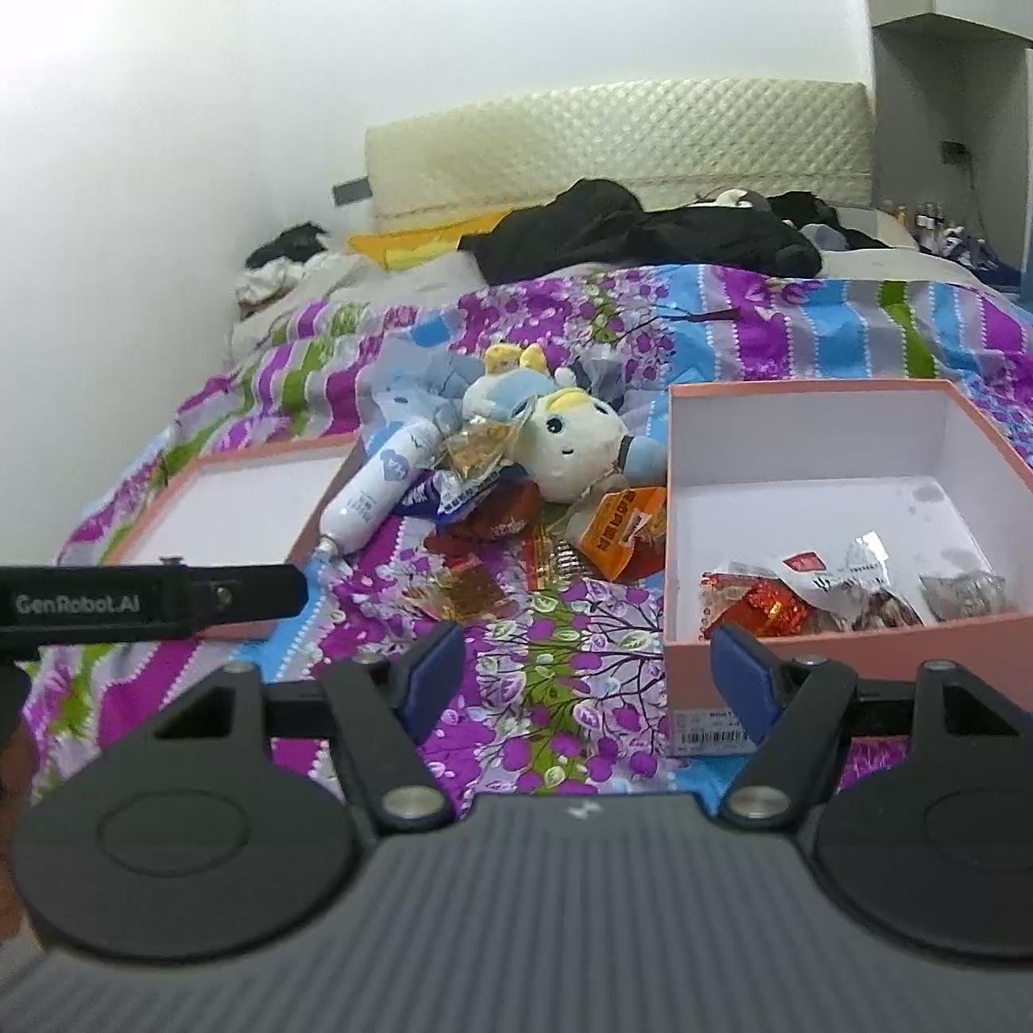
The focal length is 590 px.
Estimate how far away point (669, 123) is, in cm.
172.9
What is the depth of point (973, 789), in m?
0.05
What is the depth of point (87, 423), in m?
1.13
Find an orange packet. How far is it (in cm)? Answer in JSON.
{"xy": [619, 521], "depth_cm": 53.0}
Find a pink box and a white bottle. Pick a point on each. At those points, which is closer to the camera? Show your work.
Pink box: pixel (889, 652), depth: about 29.0 cm
White bottle: pixel (377, 493), depth: about 62.3 cm
Comparison: 29.0 < 62.3
Answer: pink box
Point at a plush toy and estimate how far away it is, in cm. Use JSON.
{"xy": [571, 438], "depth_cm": 57.9}
